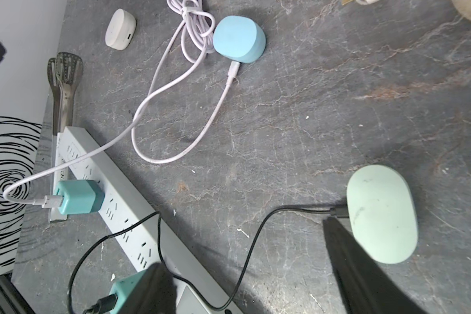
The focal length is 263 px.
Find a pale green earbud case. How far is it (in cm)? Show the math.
Pixel: (382, 214)
Opposite edges: (350, 221), (414, 207)
Apparent size = √((414 − 350)² + (221 − 207)²) = 66 px
Real size ≈ 4.5 cm
Distance from the camera = focal length × real size ÷ apparent size = 263 × 4.5 ÷ 66 = 17.9 cm
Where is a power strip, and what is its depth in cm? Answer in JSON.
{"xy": [123, 206], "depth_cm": 32.3}
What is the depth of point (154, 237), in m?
0.291
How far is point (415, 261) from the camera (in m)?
0.189
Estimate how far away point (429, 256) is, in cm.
18.6
